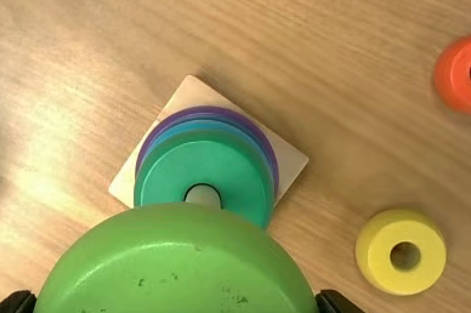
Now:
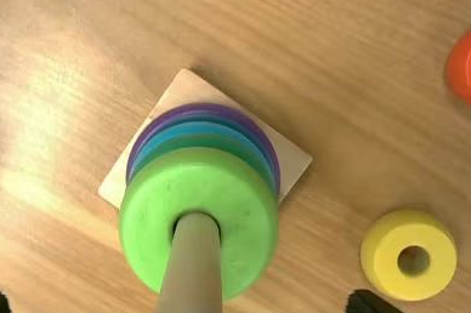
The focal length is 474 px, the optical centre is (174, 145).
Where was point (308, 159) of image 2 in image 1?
[305, 160]
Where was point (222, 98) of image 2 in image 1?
[225, 103]
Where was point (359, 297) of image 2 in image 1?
on the gripper
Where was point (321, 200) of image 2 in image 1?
[317, 200]
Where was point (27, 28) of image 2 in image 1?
[44, 38]
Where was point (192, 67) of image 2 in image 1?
[197, 74]
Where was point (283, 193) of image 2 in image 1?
[281, 192]
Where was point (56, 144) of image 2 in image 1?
[69, 146]
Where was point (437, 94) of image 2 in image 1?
[426, 100]
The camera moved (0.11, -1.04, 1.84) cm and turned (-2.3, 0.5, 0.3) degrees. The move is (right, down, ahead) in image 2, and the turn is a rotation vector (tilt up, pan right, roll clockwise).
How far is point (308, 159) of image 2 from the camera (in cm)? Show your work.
Same point in image 1: (305, 160)
Lens distortion: small
With the camera's turn undone = (305, 160) rotated by (2.3, -0.5, -0.3) degrees = (301, 140)
Shift in y = 140 − 159 = -19 px
Pixels from centre = 140 − 145 = -5 px
Depth = (focal length × move down − pixels from centre × move ahead) ÷ shift = (474 × (-1.04) − (-5) × 1.84) ÷ (-19) = (-492.96 − (-9.2)) ÷ (-19) = -483.76 ÷ (-19) = 25.5 cm
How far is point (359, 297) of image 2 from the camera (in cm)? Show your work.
Same point in image 1: it moves with the camera, so can't triangulate
Depth ≈ 8.7 cm
